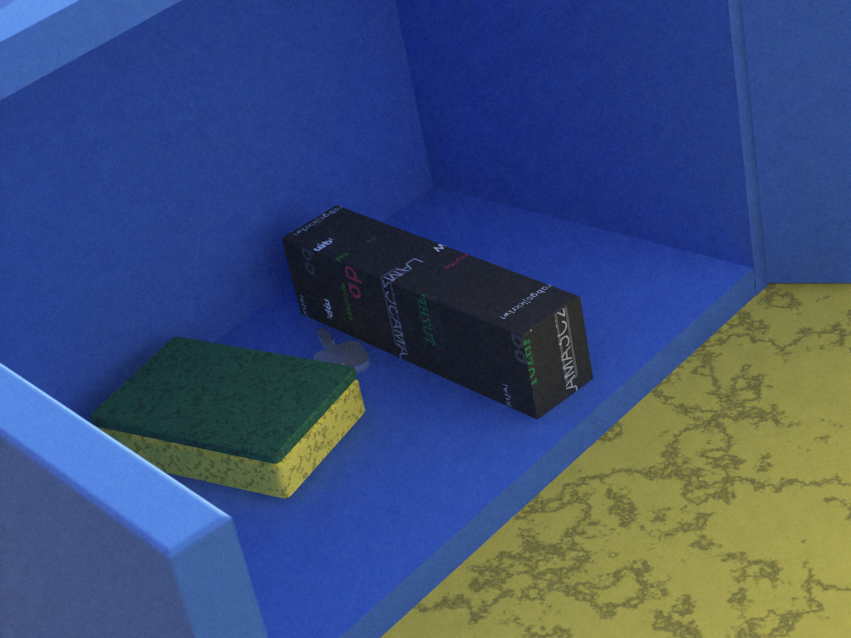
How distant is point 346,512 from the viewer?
2.660 ft

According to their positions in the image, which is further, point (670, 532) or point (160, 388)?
point (160, 388)

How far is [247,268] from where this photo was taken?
96.1cm

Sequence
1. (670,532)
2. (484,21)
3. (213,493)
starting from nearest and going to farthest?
(670,532) → (213,493) → (484,21)

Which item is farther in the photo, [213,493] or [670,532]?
[213,493]

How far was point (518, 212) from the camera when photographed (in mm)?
1014

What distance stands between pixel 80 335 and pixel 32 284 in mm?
41

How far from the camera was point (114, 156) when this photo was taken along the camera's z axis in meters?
0.876

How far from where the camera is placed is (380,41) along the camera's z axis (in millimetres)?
996

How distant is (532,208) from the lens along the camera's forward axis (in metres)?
1.011

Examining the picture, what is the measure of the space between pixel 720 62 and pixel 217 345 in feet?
0.925

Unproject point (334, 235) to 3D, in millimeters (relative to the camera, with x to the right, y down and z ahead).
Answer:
(-47, -43, 929)

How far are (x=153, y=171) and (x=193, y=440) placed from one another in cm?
14.6

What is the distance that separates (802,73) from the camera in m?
0.862

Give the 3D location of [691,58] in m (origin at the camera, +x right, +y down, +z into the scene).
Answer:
(0.129, -0.126, 0.877)

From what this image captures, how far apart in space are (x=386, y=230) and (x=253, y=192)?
0.079 metres

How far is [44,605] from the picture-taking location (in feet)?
1.319
